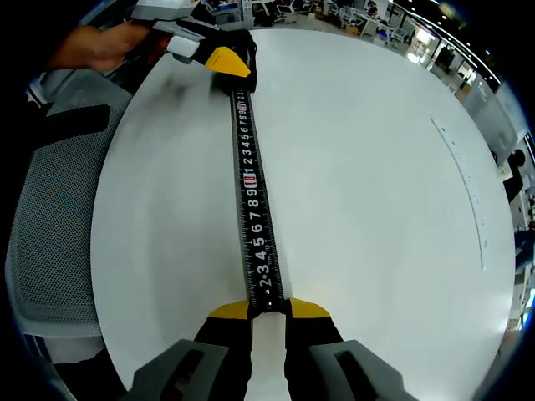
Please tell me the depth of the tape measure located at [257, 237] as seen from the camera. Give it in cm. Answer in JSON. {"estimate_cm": 11.7}
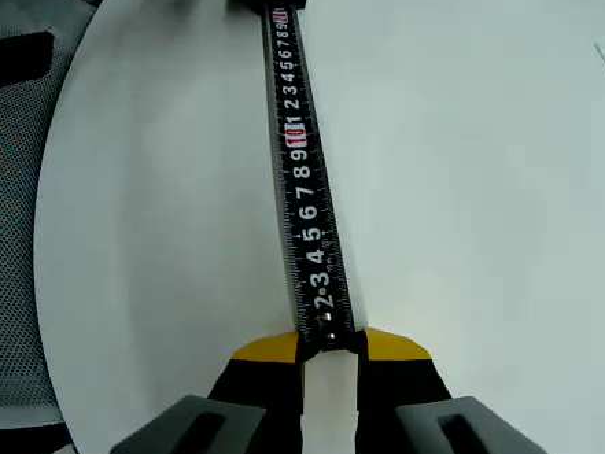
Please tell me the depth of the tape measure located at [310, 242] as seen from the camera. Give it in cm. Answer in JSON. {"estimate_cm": 11.6}
